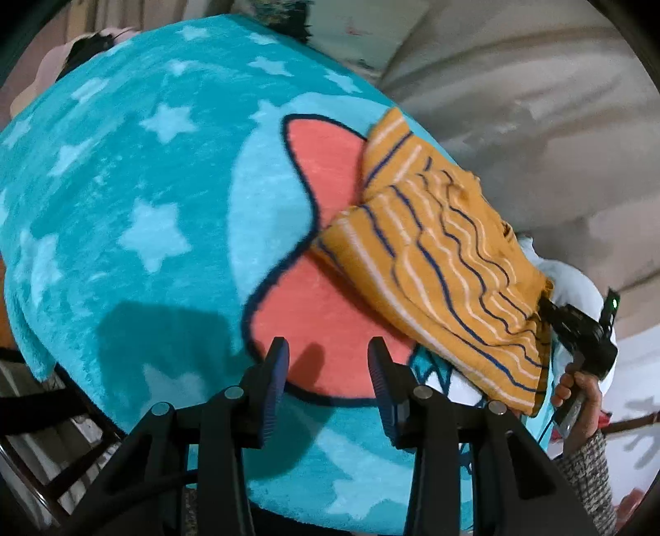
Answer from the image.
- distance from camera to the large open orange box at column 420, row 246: No large open orange box in this image.
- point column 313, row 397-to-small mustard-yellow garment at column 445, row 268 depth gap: 5 cm.
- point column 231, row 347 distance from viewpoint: 15 cm.
